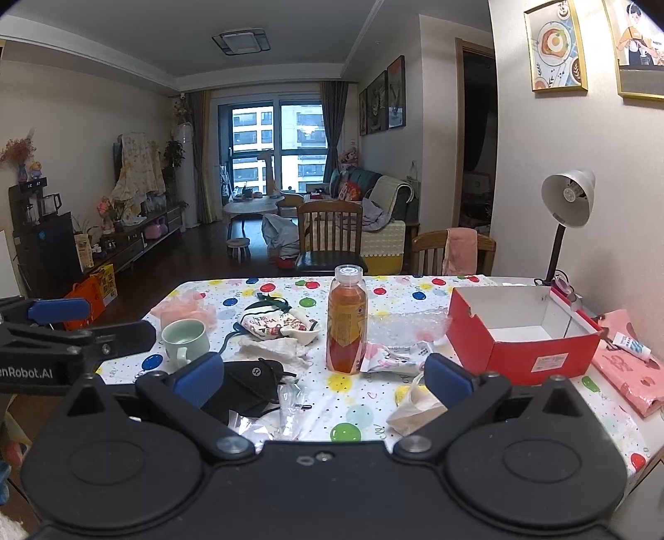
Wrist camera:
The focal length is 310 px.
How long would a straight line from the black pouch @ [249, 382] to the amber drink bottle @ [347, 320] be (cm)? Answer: About 17.9 cm.
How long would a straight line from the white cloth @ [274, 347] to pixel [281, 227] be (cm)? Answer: About 236.0 cm.
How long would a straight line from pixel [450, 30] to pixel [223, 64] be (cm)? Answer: About 316.2 cm.
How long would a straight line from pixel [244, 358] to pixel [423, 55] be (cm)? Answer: About 241.4 cm.
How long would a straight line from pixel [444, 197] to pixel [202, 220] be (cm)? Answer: About 383.4 cm.
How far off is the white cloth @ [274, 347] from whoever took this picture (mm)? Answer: About 535 mm.
